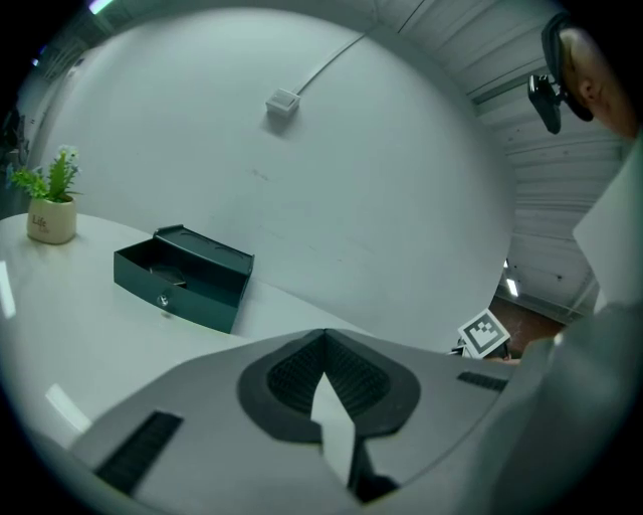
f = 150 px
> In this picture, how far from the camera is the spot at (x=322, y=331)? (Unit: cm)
Roughly 10.3 centimeters.
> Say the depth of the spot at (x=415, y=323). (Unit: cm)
Estimated at 67.5 centimeters.
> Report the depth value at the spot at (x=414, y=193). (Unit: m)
Around 0.550 meters.
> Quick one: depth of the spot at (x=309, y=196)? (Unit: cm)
The depth is 47.7 centimeters.
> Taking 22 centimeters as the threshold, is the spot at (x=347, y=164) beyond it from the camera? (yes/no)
yes
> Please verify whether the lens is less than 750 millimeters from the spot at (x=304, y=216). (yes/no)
yes
